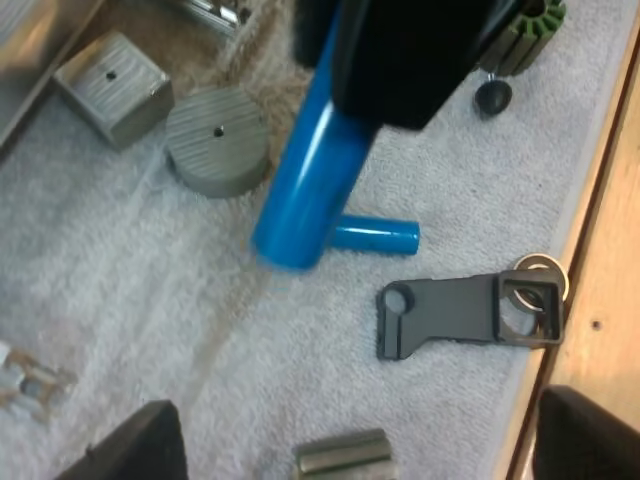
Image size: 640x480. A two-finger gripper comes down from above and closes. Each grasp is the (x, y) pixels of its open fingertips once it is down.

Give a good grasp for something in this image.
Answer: [[455, 258], [472, 369]]

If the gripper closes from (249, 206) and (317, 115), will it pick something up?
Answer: No

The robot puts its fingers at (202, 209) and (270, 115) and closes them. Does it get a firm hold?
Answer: Yes

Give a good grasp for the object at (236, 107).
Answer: [[148, 157], [287, 144]]

